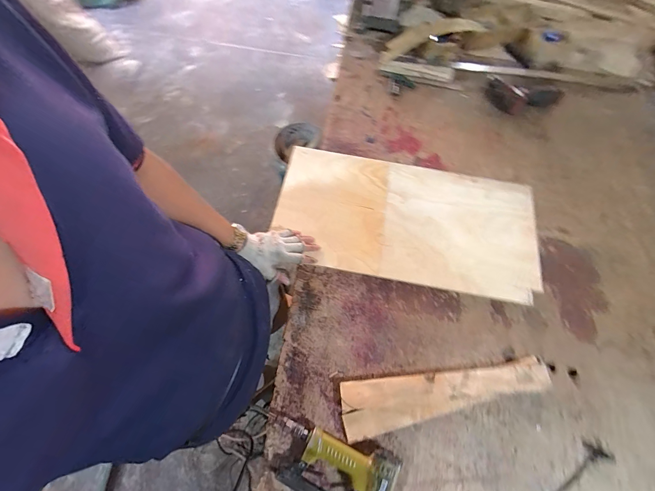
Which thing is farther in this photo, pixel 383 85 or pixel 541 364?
pixel 383 85

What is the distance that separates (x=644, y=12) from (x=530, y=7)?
1.037 ft

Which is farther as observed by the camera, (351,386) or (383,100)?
(383,100)

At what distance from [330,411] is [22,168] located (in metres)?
0.58

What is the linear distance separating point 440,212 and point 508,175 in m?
0.23

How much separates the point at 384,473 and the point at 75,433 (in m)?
0.47

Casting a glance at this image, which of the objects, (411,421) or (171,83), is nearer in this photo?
(411,421)

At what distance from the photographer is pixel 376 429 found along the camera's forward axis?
559 mm

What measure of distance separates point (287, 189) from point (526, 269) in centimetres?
60.3

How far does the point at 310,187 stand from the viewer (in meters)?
0.78

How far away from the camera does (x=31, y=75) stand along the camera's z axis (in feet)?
0.62

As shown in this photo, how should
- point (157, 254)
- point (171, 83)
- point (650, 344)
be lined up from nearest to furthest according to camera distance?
point (157, 254), point (650, 344), point (171, 83)

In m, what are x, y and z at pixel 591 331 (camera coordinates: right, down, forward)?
(0.567, 0.185, 0.639)

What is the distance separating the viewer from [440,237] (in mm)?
720

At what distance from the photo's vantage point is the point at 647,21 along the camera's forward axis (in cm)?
91.4

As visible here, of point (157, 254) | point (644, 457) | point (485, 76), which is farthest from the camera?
point (485, 76)

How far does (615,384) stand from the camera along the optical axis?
596 mm

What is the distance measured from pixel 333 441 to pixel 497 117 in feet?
3.04

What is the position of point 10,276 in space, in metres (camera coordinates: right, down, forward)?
(-0.172, 0.017, 0.162)

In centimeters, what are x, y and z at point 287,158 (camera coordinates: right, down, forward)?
(-19.5, -41.9, 143.5)

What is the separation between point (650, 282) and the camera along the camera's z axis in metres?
0.69

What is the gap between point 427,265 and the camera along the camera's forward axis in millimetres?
695

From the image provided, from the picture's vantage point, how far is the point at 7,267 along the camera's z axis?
0.525 ft
